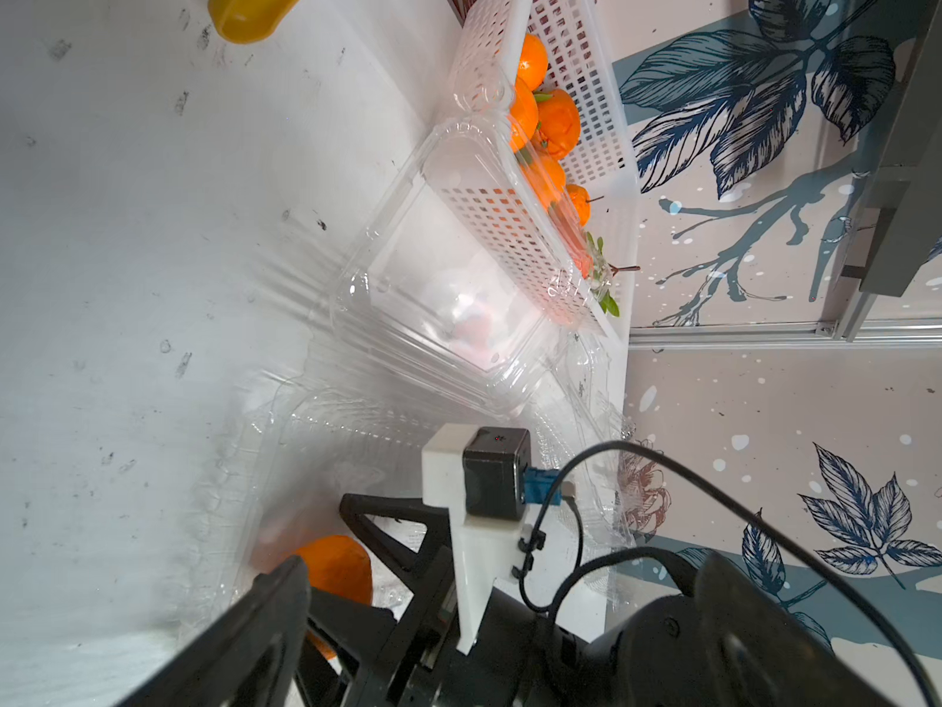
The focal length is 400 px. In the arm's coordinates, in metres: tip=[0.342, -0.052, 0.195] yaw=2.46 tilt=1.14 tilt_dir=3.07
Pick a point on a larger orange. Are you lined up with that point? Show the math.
Larger orange: pixel (560, 121)
Where the gripper would land, going straight down: (163, 480)
Offset right in the image ~ 0.298 m
Offset up in the image ~ 0.297 m
Image right, in the arm's axes = (cos(yaw), sin(yaw)) = (cos(2.46), sin(2.46)) = (-0.777, 0.630)
Image up, in the arm's axes = (-sin(yaw), cos(yaw)) = (-0.630, -0.777)
Move = offset right * image right + offset up * image up = 0.298 * (-0.777, 0.630) + 0.297 * (-0.630, -0.777) = (-0.419, -0.043) m
Target = tip + move = (0.342, -0.052) + (-0.419, -0.043) = (-0.077, -0.095) m
Distance to move = sqrt((-0.419)**2 + (-0.043)**2) = 0.421 m
Lined up (within 0.02 m)? 0.421 >= 0.02, so no
